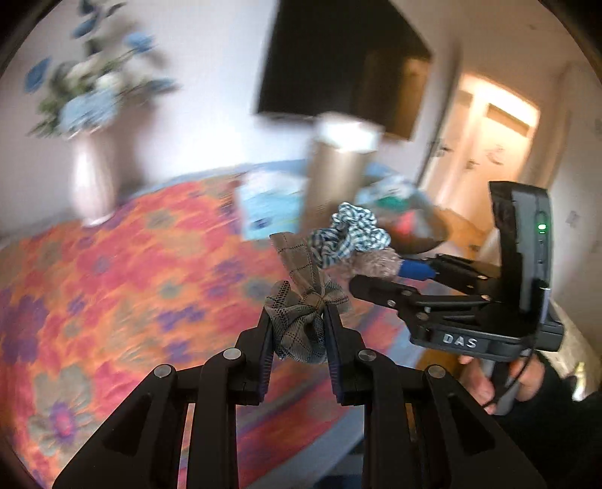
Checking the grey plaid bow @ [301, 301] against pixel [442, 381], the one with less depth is pixel [442, 381].
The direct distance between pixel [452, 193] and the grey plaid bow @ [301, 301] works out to 159 inches.
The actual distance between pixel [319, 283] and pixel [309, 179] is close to 6 inches.
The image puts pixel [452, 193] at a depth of 123 inches.
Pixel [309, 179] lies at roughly 10 inches from the camera.
